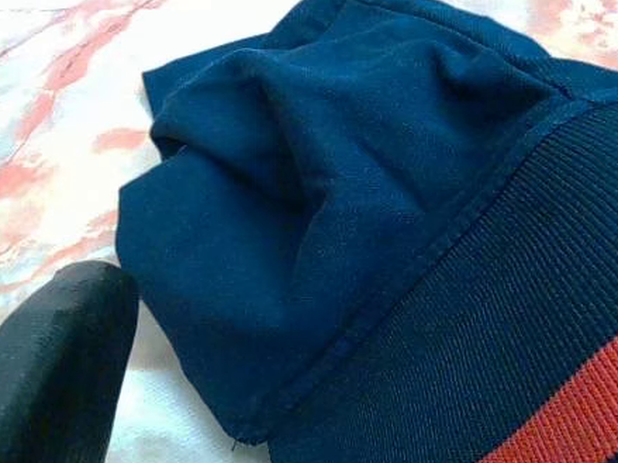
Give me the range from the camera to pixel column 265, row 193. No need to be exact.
0.15 meters from the camera.
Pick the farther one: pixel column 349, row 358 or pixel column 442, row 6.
The more distant is pixel column 442, row 6.
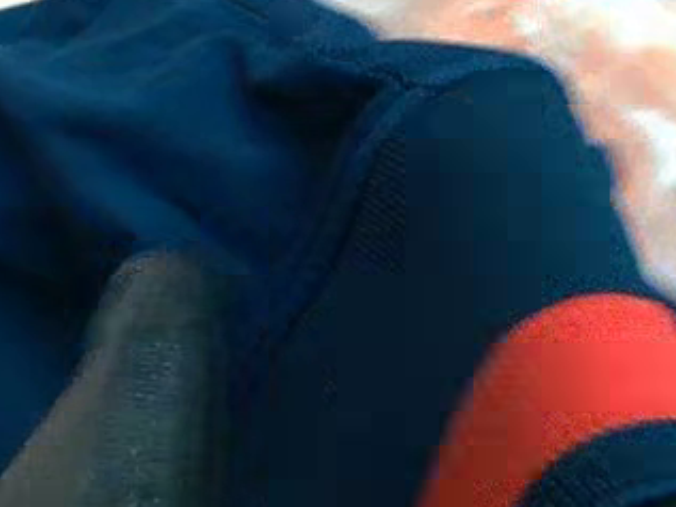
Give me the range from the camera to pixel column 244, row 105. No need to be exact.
0.16 meters from the camera.
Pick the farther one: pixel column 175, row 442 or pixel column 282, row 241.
The more distant is pixel column 282, row 241.
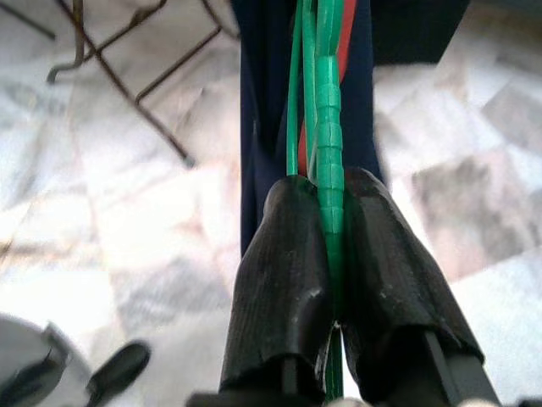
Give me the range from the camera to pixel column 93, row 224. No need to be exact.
0.89 meters from the camera.
